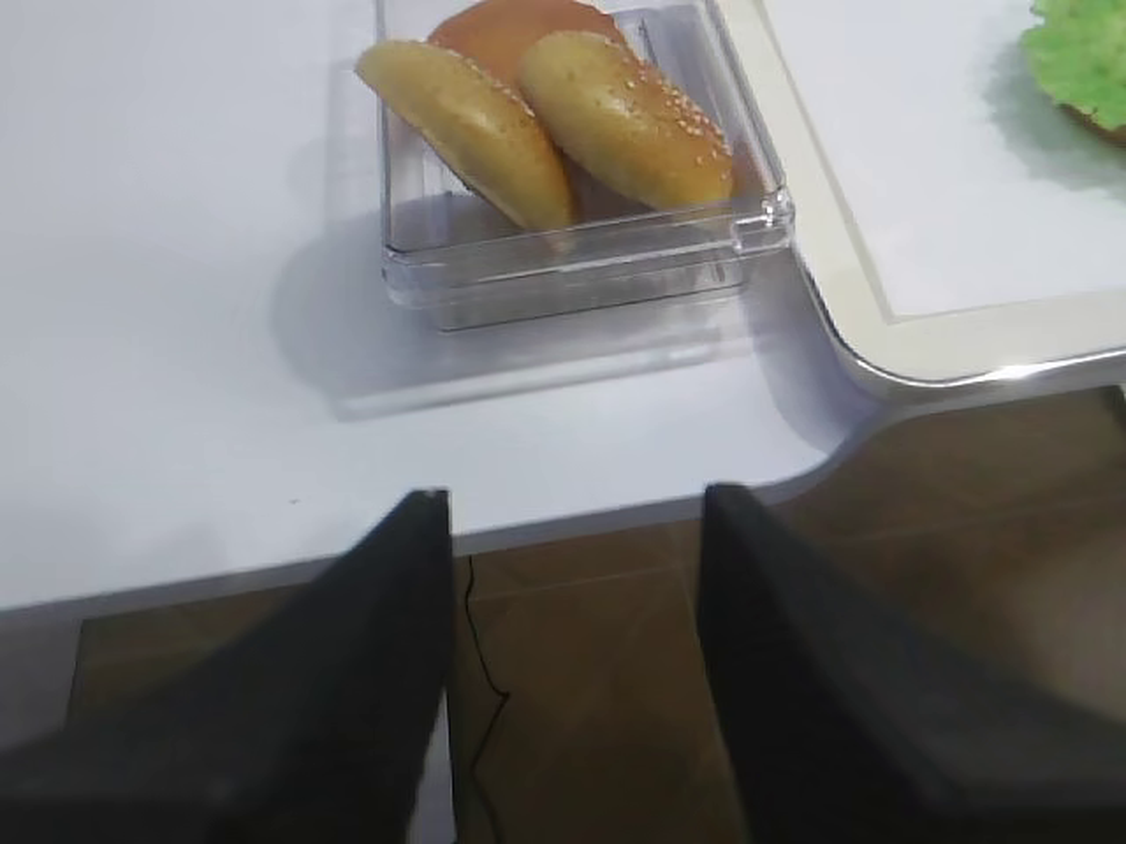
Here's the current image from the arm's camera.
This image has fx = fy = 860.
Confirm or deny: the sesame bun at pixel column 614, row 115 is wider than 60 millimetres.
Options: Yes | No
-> No
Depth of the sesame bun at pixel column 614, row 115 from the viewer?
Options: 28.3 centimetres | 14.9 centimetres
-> 28.3 centimetres
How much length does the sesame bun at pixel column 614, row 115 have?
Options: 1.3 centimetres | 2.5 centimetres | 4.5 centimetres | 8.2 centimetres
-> 8.2 centimetres
